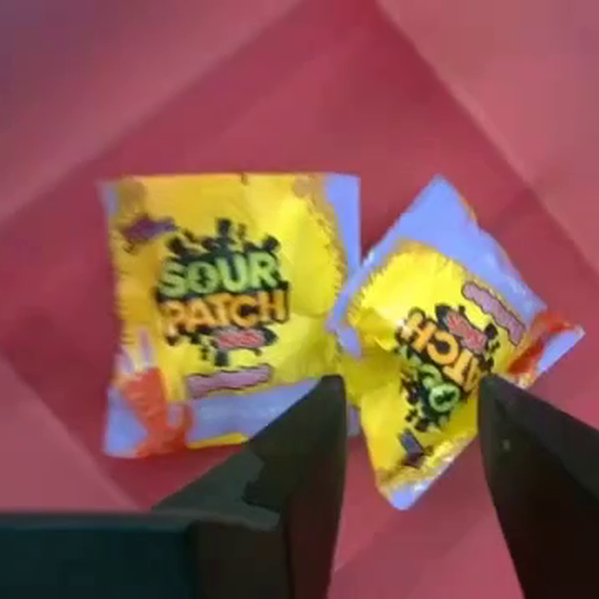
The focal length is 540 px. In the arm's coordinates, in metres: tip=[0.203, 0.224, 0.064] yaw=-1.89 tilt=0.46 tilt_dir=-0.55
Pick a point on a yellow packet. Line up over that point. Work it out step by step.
Yellow packet: pixel (436, 360)
Spot straight below the gripper: (382, 387)
Error right in the image ≈ 0.015 m
Error up in the image ≈ 0.007 m
Image right, in the arm's axes = (cos(yaw), sin(yaw)) = (cos(-1.89), sin(-1.89)) = (-0.314, -0.949)
Image up, in the arm's axes = (-sin(yaw), cos(yaw)) = (0.949, -0.314)
Move = error right · image right + error up · image up = 0.015 · (-0.314, -0.949) + 0.007 · (0.949, -0.314) = (0.002, -0.016) m
Goal = tip + move = (0.203, 0.224) + (0.002, -0.016) = (0.205, 0.208) m
Distance to move = √(0.002² + (-0.016)²) = 0.016 m
Already lined up (within 0.02 m)? 0.016 < 0.02, so yes
